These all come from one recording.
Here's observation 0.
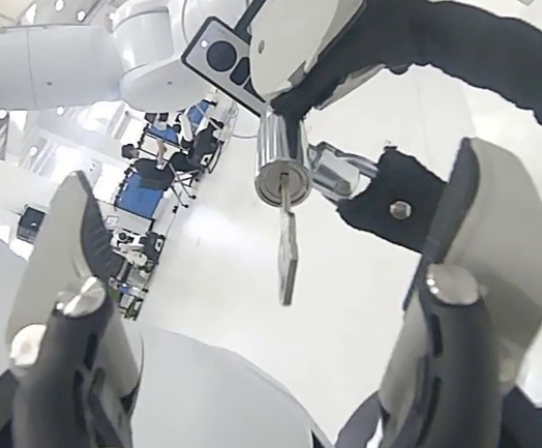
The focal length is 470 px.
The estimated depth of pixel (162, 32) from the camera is 50 cm.
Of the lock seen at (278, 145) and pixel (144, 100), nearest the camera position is the lock seen at (278, 145).
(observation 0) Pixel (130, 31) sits 51 cm from the camera.
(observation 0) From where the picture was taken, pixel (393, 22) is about 16 cm away.
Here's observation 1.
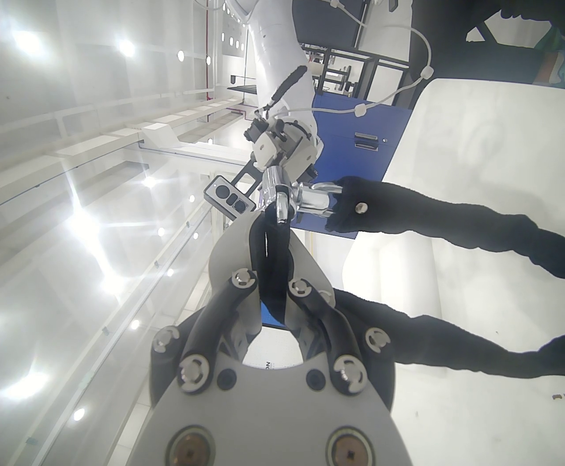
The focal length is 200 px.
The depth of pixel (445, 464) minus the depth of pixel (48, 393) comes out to -227 cm.
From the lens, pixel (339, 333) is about 7 cm away.
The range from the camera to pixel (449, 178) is 33 cm.
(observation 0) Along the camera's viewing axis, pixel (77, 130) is 459 cm out.
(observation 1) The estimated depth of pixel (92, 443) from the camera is 308 cm.
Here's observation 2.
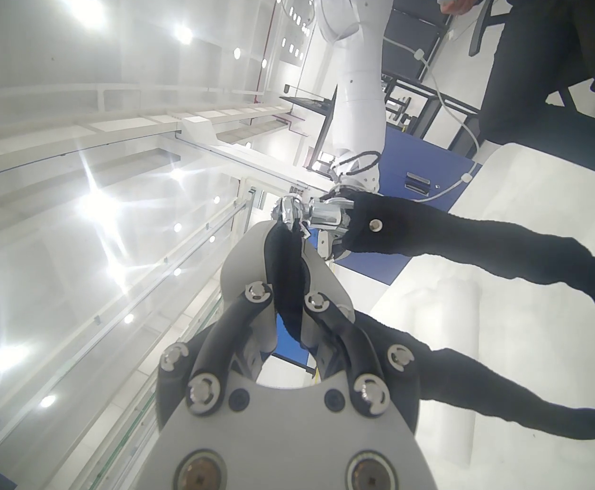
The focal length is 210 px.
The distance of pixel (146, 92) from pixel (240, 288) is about 382 cm.
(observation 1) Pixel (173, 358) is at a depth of 7 cm.
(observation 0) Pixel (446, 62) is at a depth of 18 cm.
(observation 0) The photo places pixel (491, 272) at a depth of 9 cm.
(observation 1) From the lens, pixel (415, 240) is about 36 cm away.
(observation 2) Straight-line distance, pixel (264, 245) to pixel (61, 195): 326 cm.
